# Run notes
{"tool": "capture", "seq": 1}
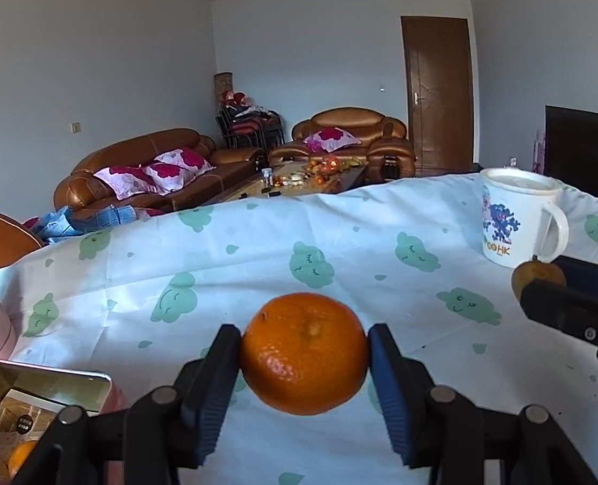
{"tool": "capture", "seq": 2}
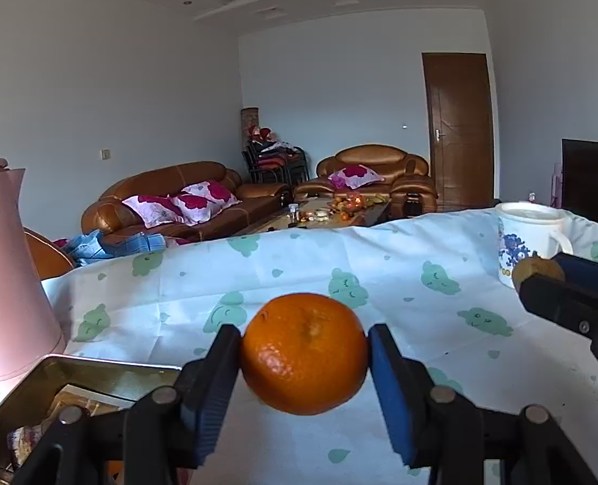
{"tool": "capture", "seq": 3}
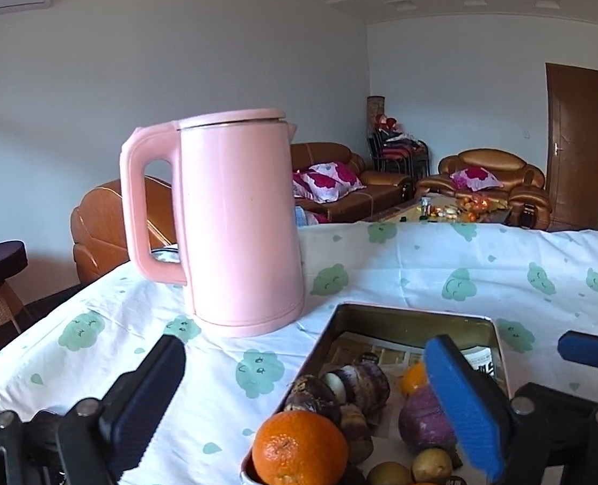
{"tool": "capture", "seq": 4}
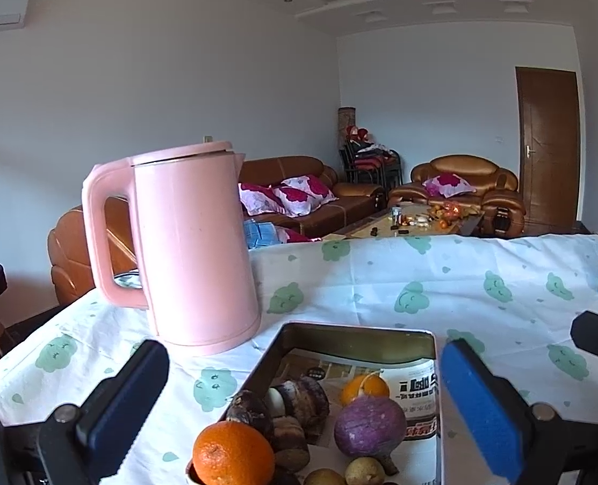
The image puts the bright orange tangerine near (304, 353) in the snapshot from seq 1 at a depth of 9.9cm.
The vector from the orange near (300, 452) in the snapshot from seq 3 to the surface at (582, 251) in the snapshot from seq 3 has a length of 54.6cm.
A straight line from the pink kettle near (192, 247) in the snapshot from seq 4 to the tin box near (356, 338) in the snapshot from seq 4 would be 18.8cm long.
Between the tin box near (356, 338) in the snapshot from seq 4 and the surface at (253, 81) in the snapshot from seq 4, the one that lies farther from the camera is the surface at (253, 81) in the snapshot from seq 4.
